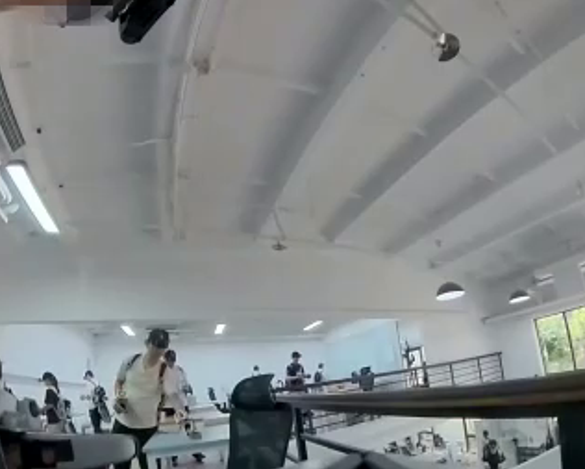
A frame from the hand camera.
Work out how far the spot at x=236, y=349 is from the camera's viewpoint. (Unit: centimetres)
Around 527.5 cm.
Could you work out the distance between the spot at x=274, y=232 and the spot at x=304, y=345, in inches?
About 93.7 in apart.
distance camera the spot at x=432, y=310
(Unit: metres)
About 5.631 m from the camera.
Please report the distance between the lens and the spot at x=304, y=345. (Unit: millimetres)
About 5486 mm.
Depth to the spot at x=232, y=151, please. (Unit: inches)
I'd say 135.0 in.
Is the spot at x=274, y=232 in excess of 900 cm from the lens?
no
